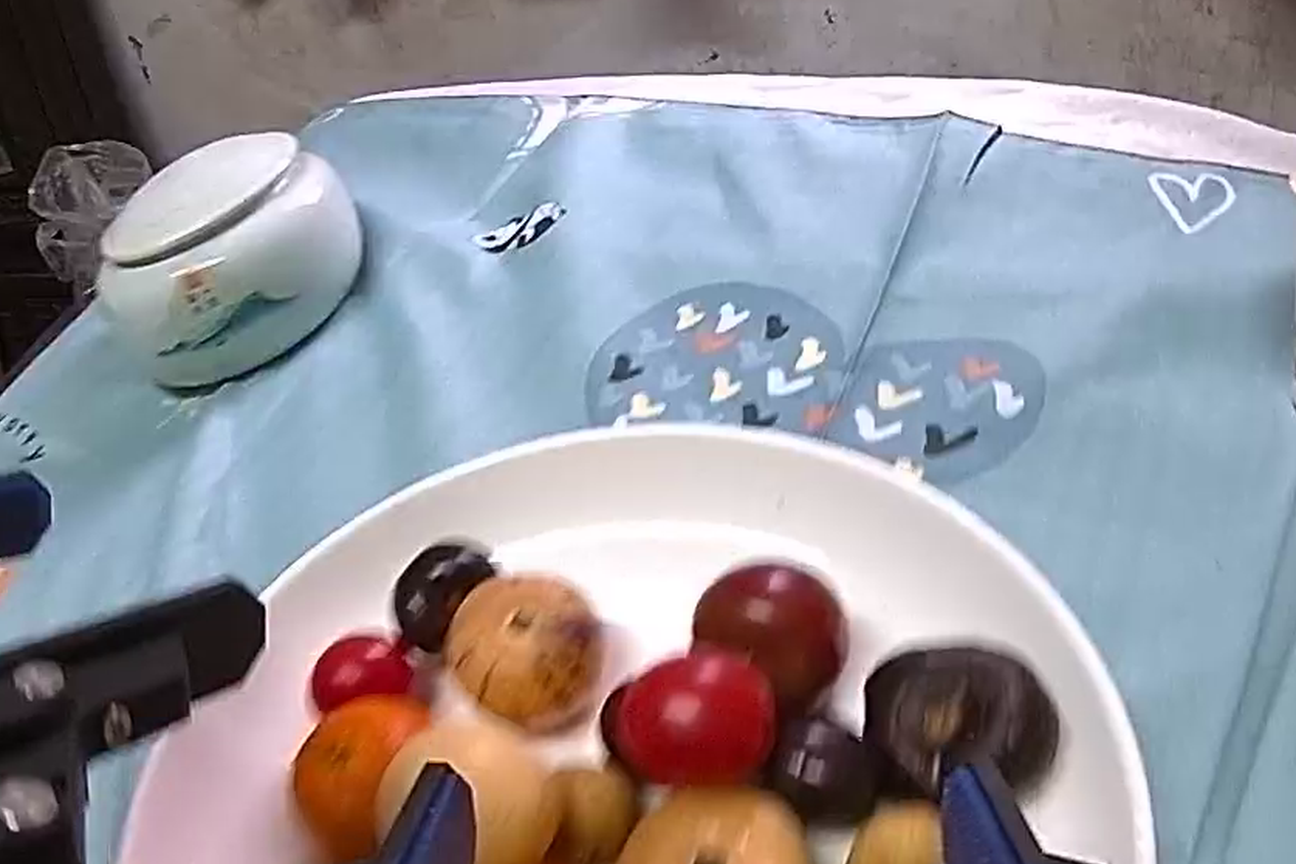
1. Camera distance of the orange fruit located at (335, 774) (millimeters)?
209
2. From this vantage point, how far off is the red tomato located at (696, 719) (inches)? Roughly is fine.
8
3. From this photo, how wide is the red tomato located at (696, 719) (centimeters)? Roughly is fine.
3
